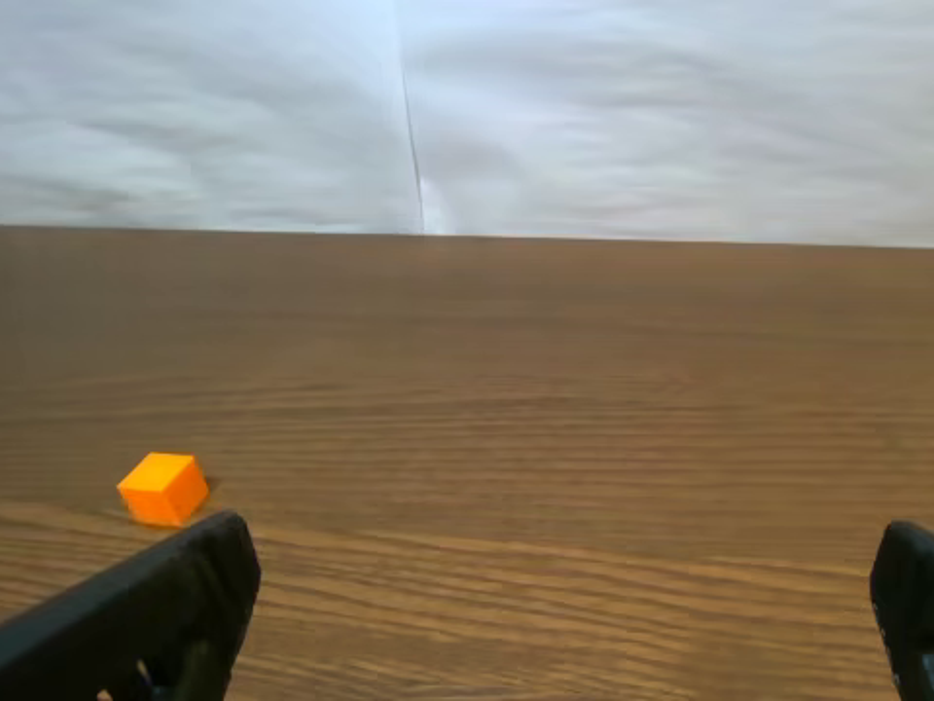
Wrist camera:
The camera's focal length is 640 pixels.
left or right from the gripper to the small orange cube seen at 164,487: Left.
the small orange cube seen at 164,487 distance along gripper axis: 0.174 meters.
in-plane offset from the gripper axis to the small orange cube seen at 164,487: 0.205 meters to the left; 0.137 meters down.
